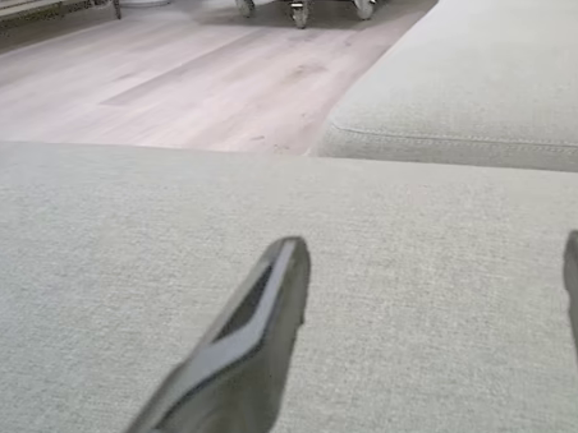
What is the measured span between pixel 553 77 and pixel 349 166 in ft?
1.181

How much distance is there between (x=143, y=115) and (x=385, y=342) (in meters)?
1.704

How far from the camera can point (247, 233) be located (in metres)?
0.380

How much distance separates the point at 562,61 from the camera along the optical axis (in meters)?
0.743

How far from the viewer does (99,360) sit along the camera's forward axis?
296mm

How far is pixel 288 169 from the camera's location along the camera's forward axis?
1.591ft

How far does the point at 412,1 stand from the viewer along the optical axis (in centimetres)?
327.9

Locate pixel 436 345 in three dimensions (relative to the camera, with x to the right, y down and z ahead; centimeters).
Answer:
(6.4, 5.7, 27.2)

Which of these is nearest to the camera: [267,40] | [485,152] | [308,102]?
[485,152]

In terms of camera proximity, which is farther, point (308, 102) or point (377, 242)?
point (308, 102)

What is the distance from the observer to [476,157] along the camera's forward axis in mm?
633

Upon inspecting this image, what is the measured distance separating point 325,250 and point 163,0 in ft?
11.118

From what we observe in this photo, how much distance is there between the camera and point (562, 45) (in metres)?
0.816

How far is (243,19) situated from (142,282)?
2832mm

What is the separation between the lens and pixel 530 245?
0.335m

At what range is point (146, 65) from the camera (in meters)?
2.358

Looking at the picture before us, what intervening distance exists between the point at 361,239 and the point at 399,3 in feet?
10.478

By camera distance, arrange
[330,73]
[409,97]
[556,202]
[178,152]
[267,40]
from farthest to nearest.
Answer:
[267,40] > [330,73] > [409,97] > [178,152] > [556,202]

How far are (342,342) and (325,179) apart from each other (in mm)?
191

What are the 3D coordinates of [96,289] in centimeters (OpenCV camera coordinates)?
(-9.4, 3.6, 34.6)

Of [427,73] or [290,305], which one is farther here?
[427,73]

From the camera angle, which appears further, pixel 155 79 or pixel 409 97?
pixel 155 79

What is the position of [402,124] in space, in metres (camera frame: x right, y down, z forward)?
(0.121, -0.100, 0.671)
